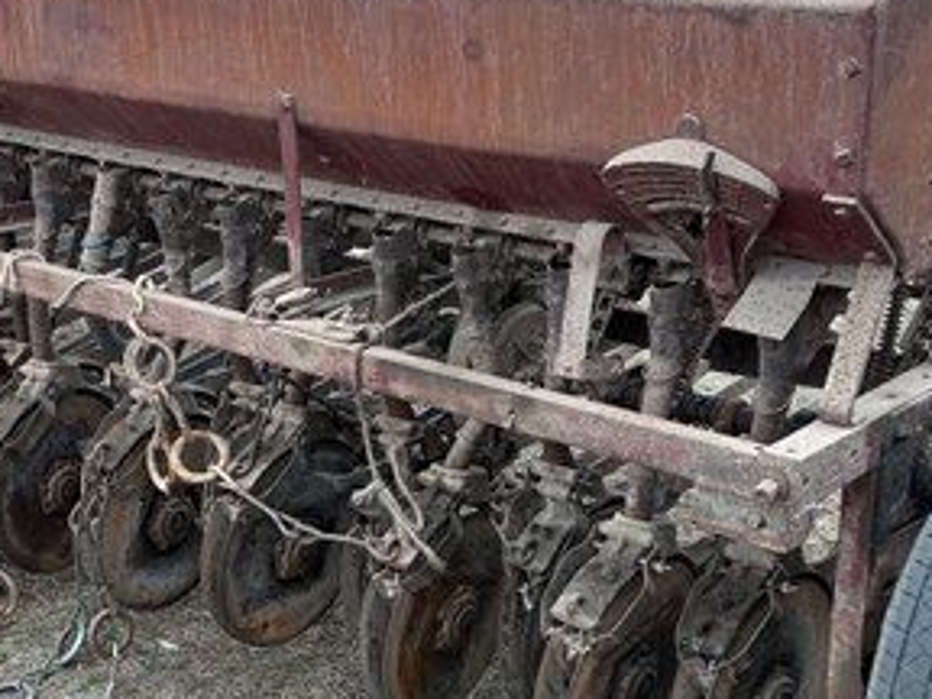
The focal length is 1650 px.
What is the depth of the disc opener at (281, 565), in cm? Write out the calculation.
Opposite edges: (284, 451), (284, 644)
Physical size ≈ 31.1 cm
Size in pixels = 644 − 451 = 193 px
Depth = focal length × physical size ÷ size in pixels = 1650 × 31.1 ÷ 193 = 265.9 cm
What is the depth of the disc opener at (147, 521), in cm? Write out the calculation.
Opposite edges: (144, 407), (135, 611)
Physical size ≈ 35.4 cm
Size in pixels = √((144 − 135)² + (611 − 407)²) = 204 px
Depth = focal length × physical size ÷ size in pixels = 1650 × 35.4 ÷ 204 = 286.3 cm
